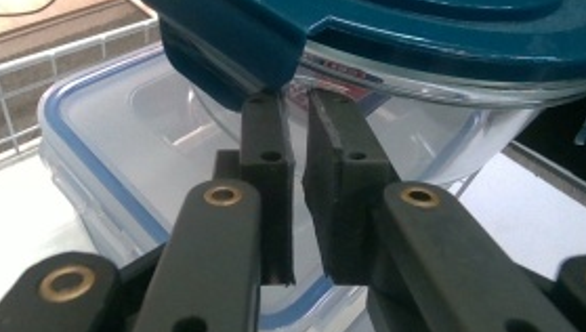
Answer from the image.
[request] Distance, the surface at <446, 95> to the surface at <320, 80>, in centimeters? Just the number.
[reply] 3.4
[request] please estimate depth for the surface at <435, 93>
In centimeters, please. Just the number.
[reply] 12.2
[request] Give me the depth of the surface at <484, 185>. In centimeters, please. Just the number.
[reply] 57.1
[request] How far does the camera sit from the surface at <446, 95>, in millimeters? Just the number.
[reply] 123
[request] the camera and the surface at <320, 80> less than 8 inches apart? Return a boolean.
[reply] true
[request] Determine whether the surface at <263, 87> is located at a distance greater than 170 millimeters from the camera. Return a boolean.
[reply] false
